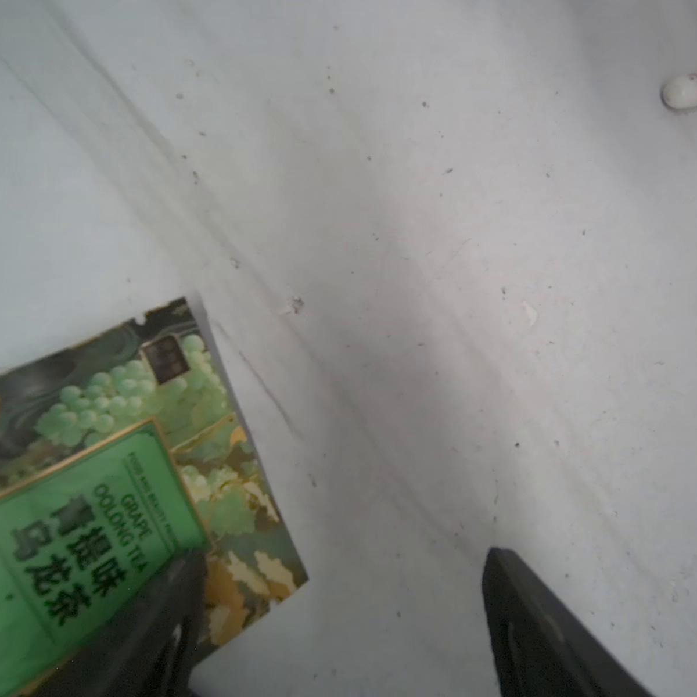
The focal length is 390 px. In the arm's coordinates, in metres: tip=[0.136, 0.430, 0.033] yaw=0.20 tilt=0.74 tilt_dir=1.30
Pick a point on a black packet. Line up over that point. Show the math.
Black packet: at (92, 482)
Spot straight below the gripper: (325, 551)
Offset right in the image ≈ -0.058 m
Offset up in the image ≈ 0.020 m
Image right, in the arm's axes = (cos(yaw), sin(yaw)) = (cos(0.20), sin(0.20)) = (0.980, 0.199)
Image up, in the arm's axes = (-sin(yaw), cos(yaw)) = (-0.199, 0.980)
Move = offset right · image right + offset up · image up = -0.058 · (0.980, 0.199) + 0.020 · (-0.199, 0.980) = (-0.061, 0.008) m
Goal = tip + move = (0.136, 0.430) + (-0.061, 0.008) = (0.075, 0.438) m
Length of the move = √((-0.061)² + 0.008²) = 0.062 m
Lined up before the move (within 0.02 m)? 0.062 ≥ 0.02, so no
